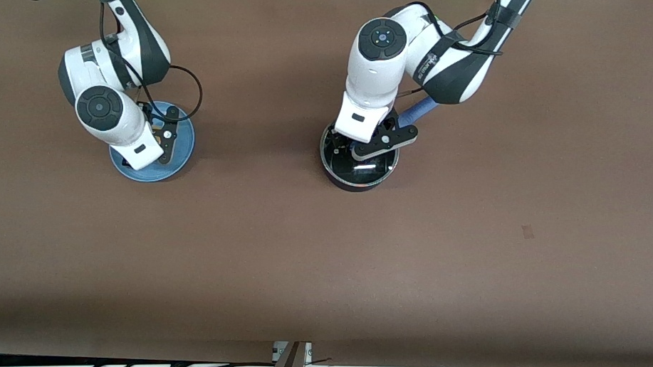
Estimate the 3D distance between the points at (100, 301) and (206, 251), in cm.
24.3
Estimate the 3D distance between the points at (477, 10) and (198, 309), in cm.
100.7
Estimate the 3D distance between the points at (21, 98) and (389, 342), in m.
1.037
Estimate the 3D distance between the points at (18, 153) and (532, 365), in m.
1.235
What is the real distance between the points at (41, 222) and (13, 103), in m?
0.317
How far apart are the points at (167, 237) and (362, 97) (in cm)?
56.8
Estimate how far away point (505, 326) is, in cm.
97.7
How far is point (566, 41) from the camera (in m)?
1.194
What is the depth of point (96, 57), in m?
0.766
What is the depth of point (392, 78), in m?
0.686
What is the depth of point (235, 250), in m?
1.028
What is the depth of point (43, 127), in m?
1.121
